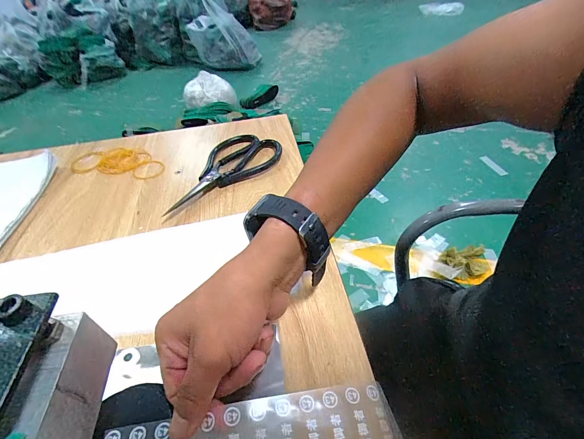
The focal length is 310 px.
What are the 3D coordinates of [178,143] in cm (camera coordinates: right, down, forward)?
(-18.1, -12.0, 49.3)

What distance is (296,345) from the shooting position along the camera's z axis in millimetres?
248

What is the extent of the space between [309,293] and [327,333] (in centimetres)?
3.9

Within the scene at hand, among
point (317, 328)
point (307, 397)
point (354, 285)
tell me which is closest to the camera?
point (307, 397)

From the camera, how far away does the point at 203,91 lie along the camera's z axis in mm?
2345

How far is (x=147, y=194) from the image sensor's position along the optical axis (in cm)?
40.3

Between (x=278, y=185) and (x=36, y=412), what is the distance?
312 millimetres

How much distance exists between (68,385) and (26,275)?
0.23 m

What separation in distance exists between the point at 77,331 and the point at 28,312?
2.5 cm

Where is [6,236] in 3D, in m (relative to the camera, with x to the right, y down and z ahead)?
(-0.331, 0.020, 0.358)

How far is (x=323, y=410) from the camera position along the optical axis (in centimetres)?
20.2

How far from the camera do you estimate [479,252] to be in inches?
47.40

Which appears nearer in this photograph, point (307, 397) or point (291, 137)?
point (307, 397)

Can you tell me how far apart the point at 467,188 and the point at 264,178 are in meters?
1.44

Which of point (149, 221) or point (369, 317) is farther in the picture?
point (369, 317)

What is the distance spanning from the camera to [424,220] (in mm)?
466

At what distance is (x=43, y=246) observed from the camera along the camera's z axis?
35.2cm

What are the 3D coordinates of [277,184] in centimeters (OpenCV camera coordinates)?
(-1.9, -4.6, 40.2)

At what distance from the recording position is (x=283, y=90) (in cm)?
272.5

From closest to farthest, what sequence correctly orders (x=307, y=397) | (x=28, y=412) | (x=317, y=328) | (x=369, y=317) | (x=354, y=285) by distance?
(x=28, y=412) < (x=307, y=397) < (x=317, y=328) < (x=369, y=317) < (x=354, y=285)

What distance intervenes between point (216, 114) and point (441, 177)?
146.3cm

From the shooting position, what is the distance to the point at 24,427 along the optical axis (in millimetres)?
124
